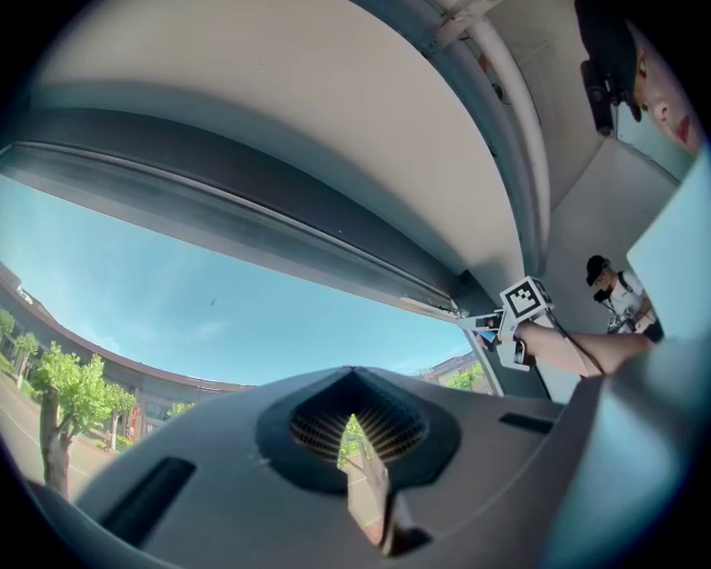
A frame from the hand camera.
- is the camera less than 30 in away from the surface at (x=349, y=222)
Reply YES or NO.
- YES
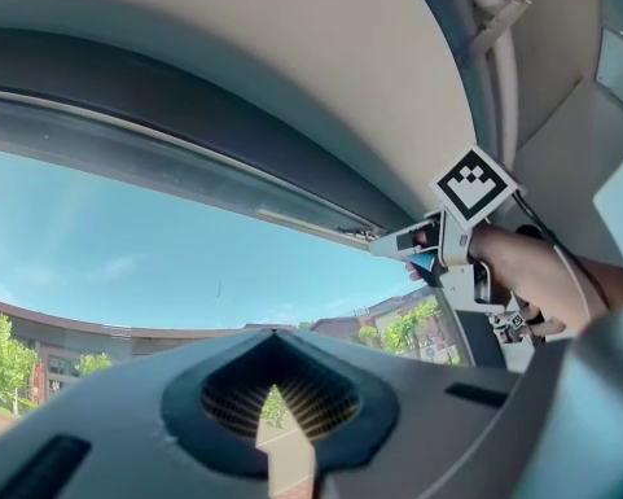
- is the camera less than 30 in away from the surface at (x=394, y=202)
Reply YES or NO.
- YES
